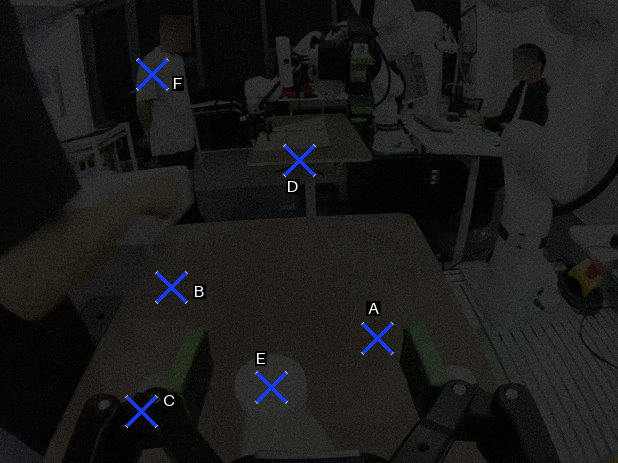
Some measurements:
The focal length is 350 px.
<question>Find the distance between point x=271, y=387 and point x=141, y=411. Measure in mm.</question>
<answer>151 mm</answer>
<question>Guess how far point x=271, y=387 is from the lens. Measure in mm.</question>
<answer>228 mm</answer>
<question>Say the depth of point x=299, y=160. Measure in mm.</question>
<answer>1559 mm</answer>
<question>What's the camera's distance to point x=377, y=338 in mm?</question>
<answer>488 mm</answer>
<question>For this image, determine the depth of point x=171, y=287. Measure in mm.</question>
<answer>614 mm</answer>
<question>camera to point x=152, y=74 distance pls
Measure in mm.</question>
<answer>1856 mm</answer>
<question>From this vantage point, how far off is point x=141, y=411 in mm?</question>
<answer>88 mm</answer>
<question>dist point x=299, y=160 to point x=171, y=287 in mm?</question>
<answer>1066 mm</answer>
